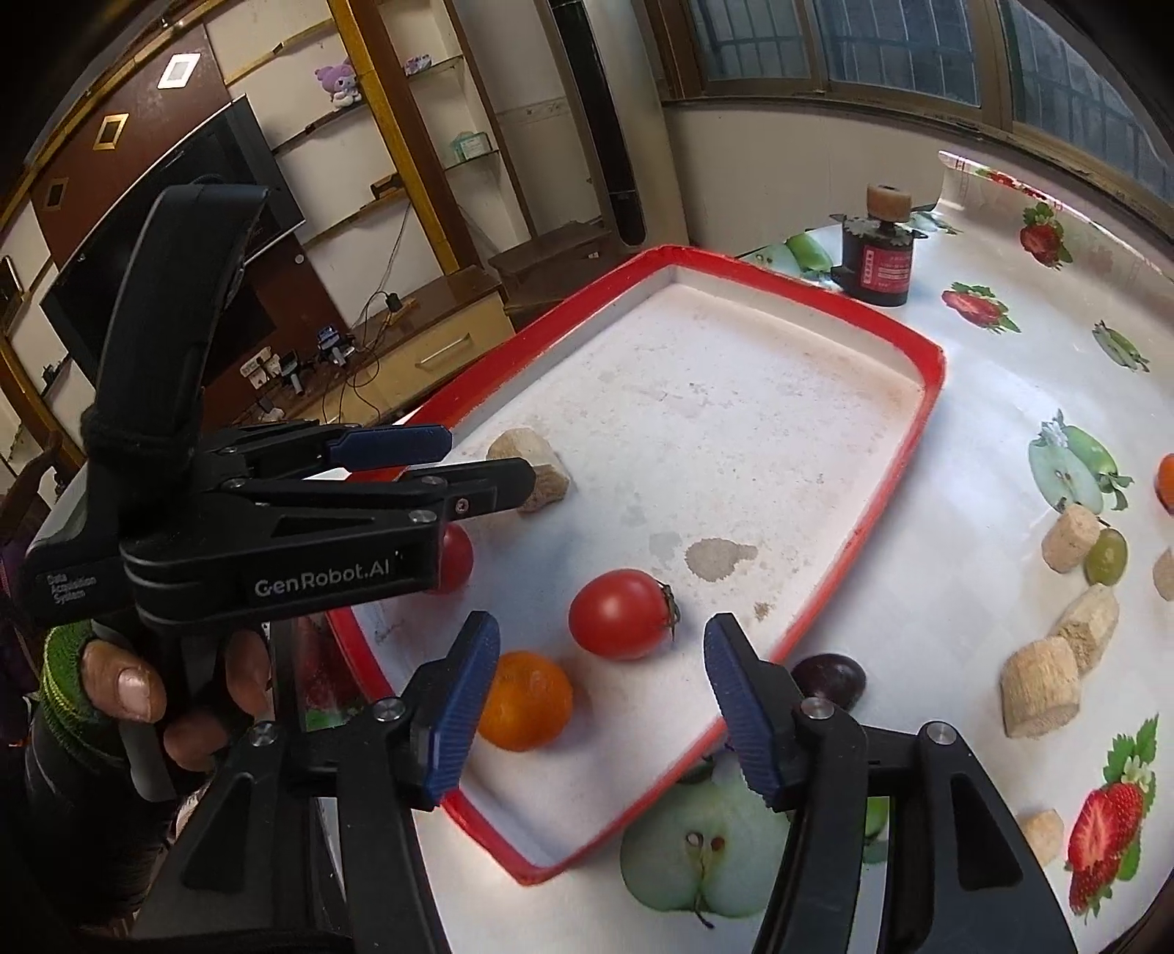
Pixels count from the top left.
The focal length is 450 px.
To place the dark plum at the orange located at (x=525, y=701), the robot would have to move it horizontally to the left in the image.
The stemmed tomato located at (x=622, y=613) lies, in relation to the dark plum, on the left side of it in the image.
